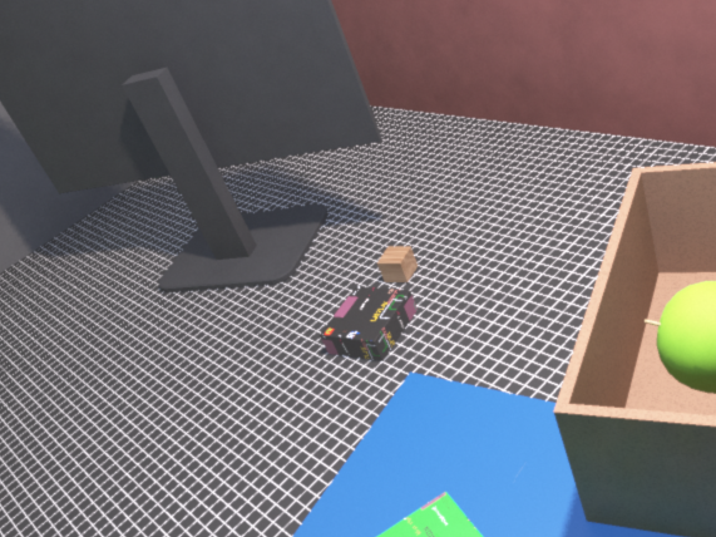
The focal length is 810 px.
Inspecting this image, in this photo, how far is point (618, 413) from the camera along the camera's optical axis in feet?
1.732

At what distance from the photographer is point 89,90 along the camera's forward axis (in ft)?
3.392

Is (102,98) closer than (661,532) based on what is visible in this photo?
No

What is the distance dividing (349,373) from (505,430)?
0.197 m

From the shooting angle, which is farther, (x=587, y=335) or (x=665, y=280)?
(x=665, y=280)

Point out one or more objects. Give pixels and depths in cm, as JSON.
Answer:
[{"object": "block", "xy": [398, 264], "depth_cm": 92.4}, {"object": "monitor", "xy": [172, 89], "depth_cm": 97.6}, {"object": "box", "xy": [369, 323], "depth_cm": 85.3}]

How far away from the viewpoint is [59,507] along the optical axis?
832 mm

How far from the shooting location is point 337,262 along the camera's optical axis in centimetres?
102.6

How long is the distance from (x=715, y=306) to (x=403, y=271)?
1.453 feet

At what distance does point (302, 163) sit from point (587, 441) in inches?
32.95

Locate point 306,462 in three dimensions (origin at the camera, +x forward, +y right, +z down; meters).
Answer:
(0.763, -0.048, 0.182)

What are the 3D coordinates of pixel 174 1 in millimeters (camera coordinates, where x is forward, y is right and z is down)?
(911, -206, -300)

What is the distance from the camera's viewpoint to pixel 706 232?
0.750 meters

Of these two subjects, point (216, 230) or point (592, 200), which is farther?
point (216, 230)

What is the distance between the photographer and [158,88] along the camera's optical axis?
962mm

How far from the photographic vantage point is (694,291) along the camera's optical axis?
0.539 metres

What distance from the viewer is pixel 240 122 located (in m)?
0.990

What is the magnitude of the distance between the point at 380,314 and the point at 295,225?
30.6 centimetres
